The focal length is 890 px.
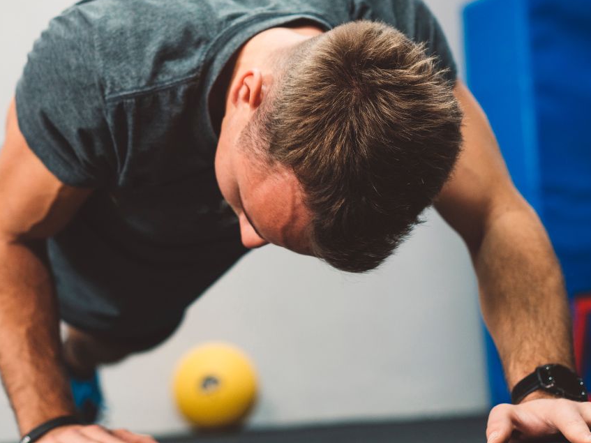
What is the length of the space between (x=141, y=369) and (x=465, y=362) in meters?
1.53

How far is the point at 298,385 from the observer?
3.60 metres

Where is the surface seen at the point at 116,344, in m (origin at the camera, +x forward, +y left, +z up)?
(1.96, 0.40, -0.27)

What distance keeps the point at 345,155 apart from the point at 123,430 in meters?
0.55

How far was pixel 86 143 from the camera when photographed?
3.96 ft

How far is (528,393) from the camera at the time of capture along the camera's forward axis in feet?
3.78

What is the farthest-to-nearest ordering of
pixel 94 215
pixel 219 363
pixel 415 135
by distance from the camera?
pixel 219 363
pixel 94 215
pixel 415 135

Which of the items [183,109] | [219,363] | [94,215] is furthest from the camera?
[219,363]

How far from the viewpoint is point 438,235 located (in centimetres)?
402

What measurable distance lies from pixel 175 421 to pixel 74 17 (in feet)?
7.68

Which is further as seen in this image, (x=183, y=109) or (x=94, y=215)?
(x=94, y=215)

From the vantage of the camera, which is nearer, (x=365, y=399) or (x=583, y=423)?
(x=583, y=423)

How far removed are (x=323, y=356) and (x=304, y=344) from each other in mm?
104

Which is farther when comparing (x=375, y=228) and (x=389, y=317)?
(x=389, y=317)

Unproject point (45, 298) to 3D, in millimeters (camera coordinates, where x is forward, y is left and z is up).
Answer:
(1364, 387, -119)

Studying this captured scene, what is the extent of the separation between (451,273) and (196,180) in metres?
2.91

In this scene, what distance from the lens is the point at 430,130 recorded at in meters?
0.99

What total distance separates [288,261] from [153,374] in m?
0.72

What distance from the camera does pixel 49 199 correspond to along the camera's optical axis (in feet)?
4.23

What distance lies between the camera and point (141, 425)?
10.7ft

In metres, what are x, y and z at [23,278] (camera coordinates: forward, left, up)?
(1.33, 0.41, -0.09)

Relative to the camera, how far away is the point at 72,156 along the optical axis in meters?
1.23

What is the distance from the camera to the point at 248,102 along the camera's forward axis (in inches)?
42.7
